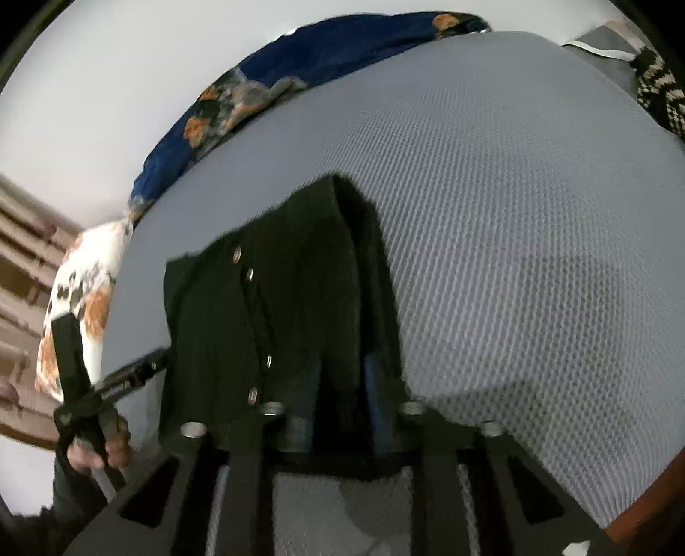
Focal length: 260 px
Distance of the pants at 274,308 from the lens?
around 17.0 cm
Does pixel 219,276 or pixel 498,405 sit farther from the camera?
pixel 219,276
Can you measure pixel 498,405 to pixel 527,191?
around 14.7 cm
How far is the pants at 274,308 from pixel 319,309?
around 3.9 cm
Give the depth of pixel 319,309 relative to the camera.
around 14.8 cm
